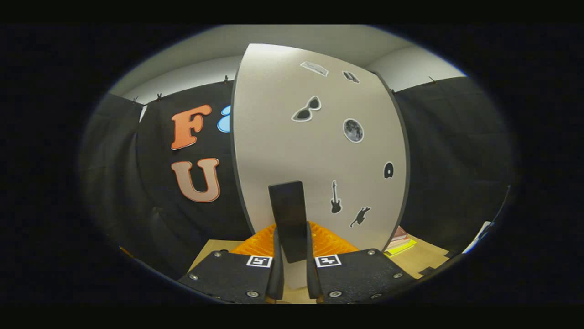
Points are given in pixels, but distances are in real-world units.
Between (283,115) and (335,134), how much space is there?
6.7 cm

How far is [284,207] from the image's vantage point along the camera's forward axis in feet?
0.441

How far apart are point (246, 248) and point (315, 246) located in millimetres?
55

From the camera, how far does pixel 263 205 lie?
0.144 m

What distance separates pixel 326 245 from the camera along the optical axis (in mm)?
94

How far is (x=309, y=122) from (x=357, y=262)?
15.7 centimetres

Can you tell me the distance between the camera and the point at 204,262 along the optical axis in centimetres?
5.3

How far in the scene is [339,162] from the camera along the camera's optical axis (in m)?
0.161

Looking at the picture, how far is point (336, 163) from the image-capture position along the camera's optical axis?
16.1 cm

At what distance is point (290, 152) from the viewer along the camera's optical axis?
0.480 feet

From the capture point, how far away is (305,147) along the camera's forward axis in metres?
0.149

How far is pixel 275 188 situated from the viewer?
0.132m

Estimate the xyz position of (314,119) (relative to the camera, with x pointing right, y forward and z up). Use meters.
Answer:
(0.025, 0.147, 0.073)

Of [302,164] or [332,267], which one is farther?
[302,164]

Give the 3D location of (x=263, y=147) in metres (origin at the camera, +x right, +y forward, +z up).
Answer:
(-0.029, 0.138, 0.032)

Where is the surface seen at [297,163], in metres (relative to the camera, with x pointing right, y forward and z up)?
(0.006, 0.150, 0.014)

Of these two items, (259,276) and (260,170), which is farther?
(260,170)

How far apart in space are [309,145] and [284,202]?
0.074 m

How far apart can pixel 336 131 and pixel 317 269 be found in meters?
0.160

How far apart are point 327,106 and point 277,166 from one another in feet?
0.346
